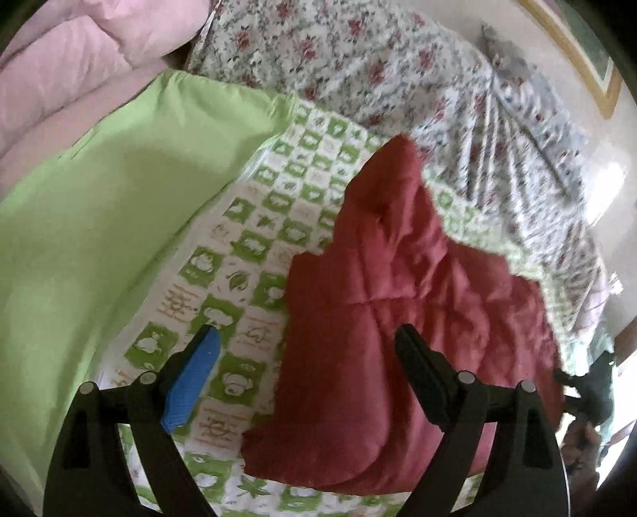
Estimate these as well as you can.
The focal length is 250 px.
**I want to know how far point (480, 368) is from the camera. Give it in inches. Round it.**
7 in

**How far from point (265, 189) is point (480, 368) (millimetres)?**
345 mm

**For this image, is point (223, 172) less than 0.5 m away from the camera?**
Yes

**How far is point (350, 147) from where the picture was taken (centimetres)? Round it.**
45 cm

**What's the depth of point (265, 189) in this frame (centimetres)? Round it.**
34 cm

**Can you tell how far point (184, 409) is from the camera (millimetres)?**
65 mm

